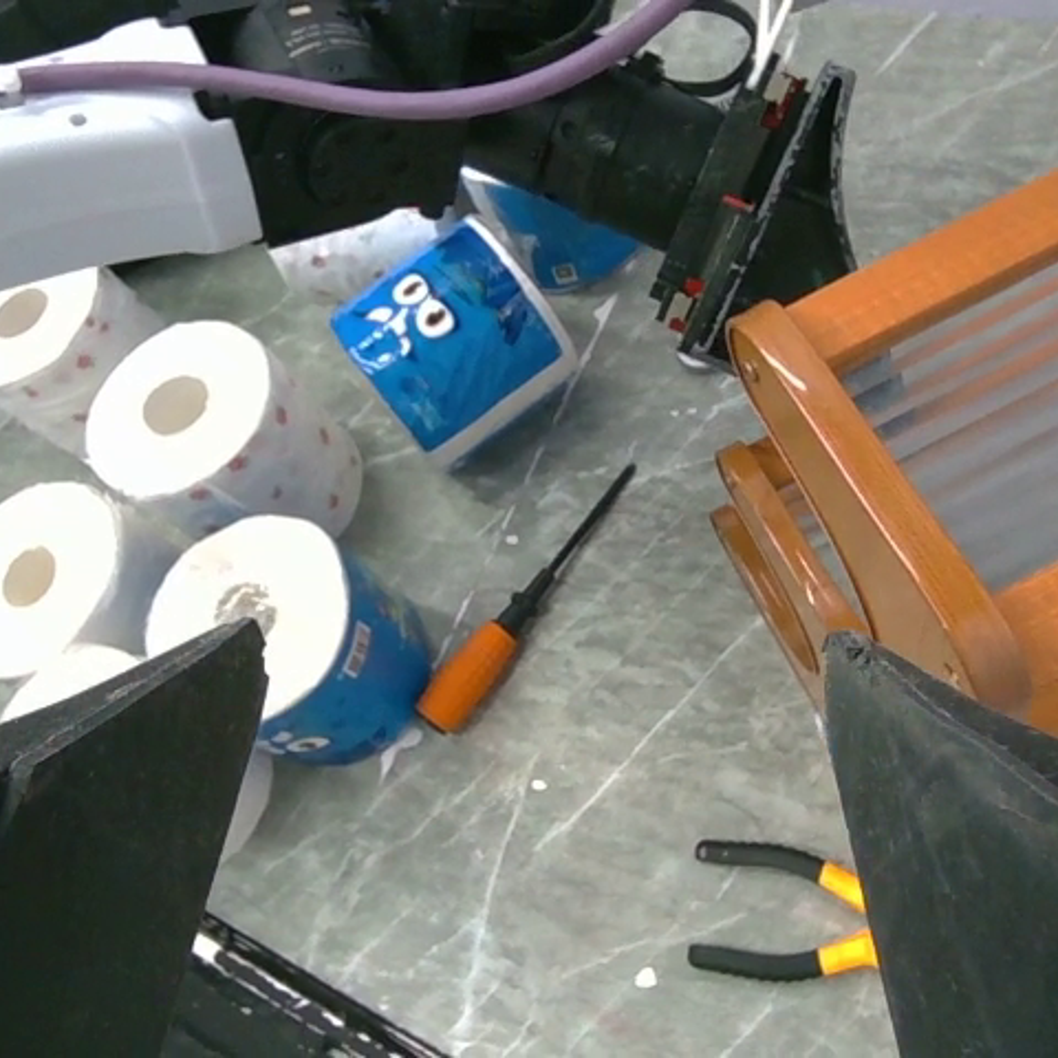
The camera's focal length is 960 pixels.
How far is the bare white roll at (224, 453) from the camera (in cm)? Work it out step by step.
Real size ~ 9.7 cm
Edges: (163, 515), (294, 384)
Apparent size = sqrt((294 - 163)**2 + (515 - 384)**2) = 185 px
Distance from the camera = focal length * real size / apparent size = 960 * 9.7 / 185 = 50.3 cm
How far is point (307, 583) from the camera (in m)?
0.463
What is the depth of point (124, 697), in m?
0.108
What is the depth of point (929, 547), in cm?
18.1
